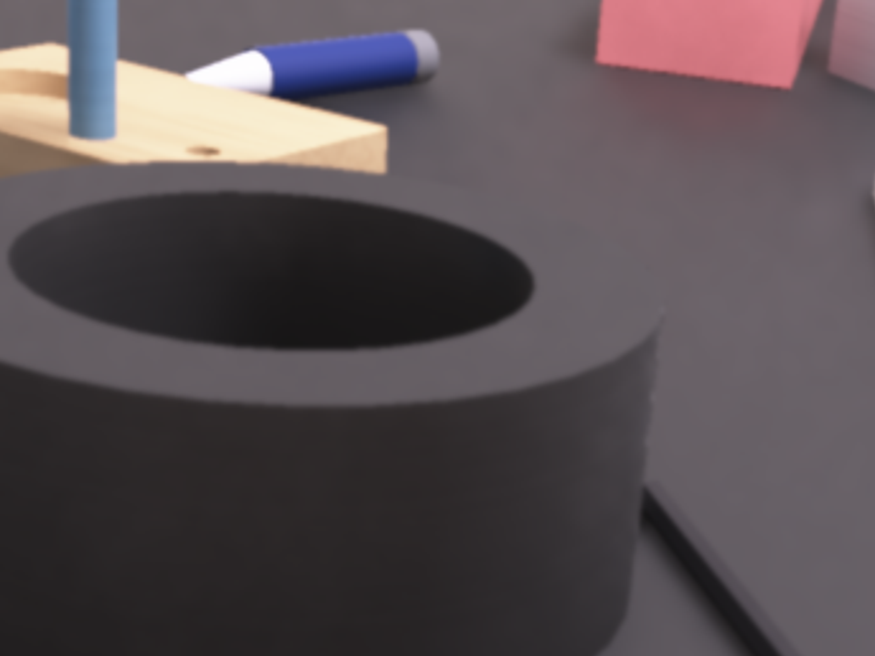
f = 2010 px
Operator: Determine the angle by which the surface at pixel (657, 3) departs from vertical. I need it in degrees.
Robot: 0
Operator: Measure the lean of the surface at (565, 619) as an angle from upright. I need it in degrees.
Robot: 0
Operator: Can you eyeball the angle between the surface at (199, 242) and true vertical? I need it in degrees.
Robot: 0
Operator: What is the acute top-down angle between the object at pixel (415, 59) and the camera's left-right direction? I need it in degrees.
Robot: 46
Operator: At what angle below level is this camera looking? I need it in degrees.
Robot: 19
